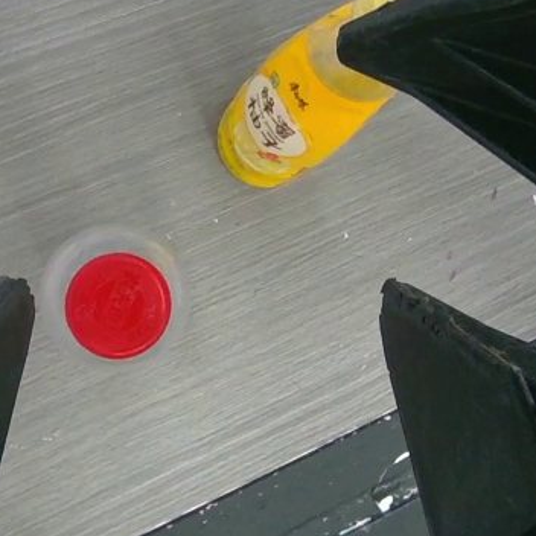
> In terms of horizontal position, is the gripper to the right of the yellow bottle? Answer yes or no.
no
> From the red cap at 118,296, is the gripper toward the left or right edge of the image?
right
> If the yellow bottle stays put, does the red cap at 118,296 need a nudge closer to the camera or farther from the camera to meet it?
farther
